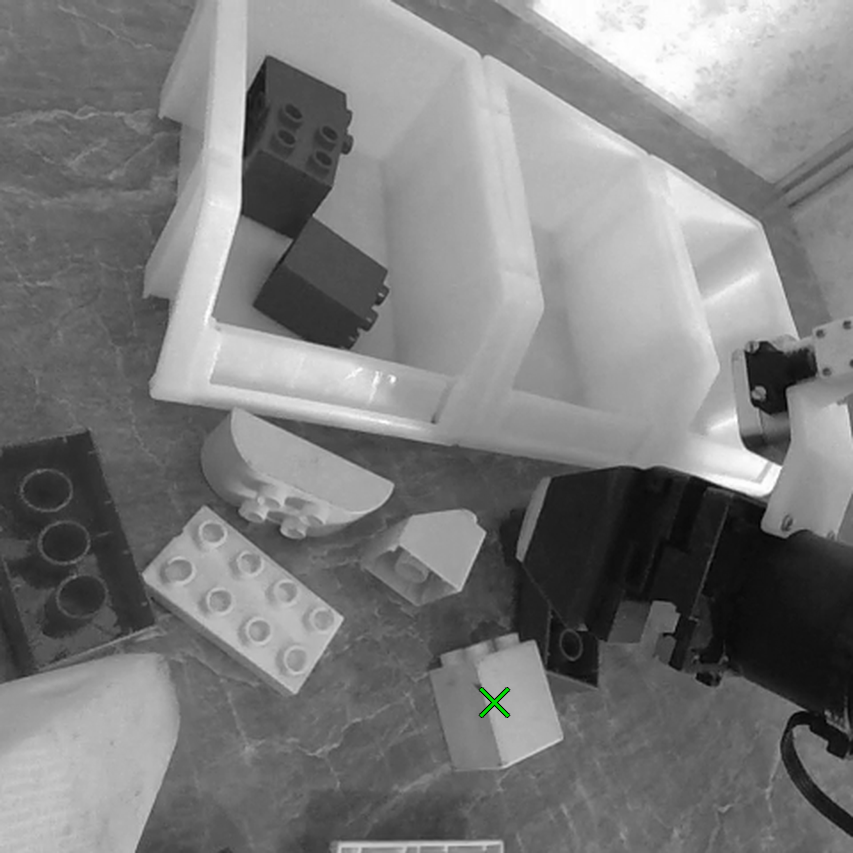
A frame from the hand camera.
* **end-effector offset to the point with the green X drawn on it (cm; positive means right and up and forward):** [-0.6, -12.7, 11.5]
